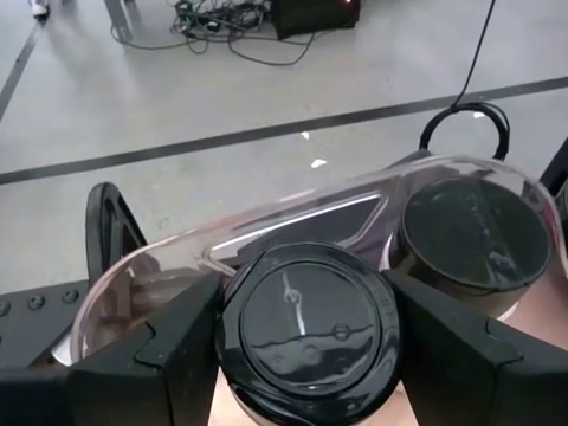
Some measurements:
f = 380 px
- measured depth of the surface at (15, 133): 1.712 m.
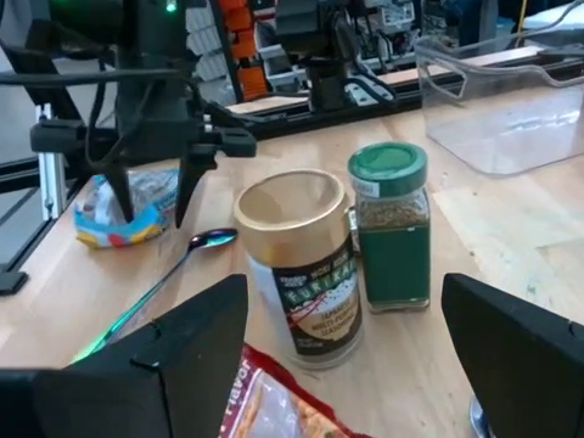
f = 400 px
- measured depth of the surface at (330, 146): 0.499 m.
